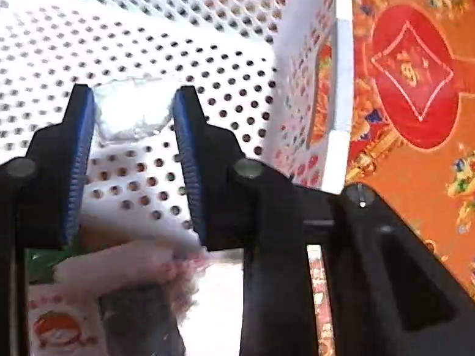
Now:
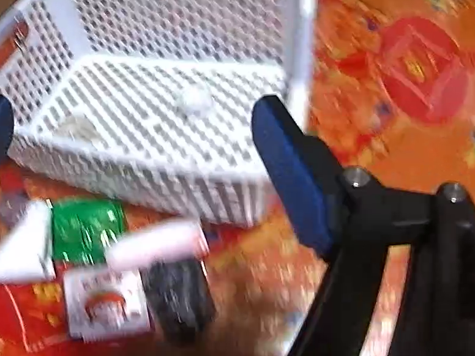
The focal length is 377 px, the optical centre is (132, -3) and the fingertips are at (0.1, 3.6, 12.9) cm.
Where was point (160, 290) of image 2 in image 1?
[124, 322]
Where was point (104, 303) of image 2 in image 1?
[57, 328]
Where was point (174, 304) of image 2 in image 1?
[143, 343]
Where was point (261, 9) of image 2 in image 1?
out of view
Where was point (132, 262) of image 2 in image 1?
[88, 284]
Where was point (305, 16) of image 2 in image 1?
[345, 17]
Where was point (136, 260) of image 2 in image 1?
[94, 282]
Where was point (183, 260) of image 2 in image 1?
[150, 288]
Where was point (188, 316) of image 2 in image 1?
out of view
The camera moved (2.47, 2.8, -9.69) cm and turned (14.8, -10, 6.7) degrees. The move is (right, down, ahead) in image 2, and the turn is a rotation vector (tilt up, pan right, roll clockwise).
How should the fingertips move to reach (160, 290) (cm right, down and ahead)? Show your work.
In image 1: (124, 322)
Lens distortion: too large to triangulate
Depth by eye: about 19.5 cm
Right of the camera: about 1.8 cm
Down from the camera: about 19.5 cm
From the fingertips = (right, down, depth) - fingertips = (1.8, 19.5, 19.5) - (0.1, 3.6, 12.9) = (1.7, 15.9, 6.6) cm
Would closing now pinch that exact spot? no
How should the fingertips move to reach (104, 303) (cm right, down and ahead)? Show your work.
In image 1: (57, 328)
Lens distortion: too large to triangulate
Depth by eye: about 21.5 cm
Right of the camera: about -2.1 cm
Down from the camera: about 23.1 cm
From the fingertips = (right, down, depth) - fingertips = (-2.1, 23.1, 21.5) - (0.1, 3.6, 12.9) = (-2.2, 19.5, 8.6) cm
Would closing now pinch that exact spot? no
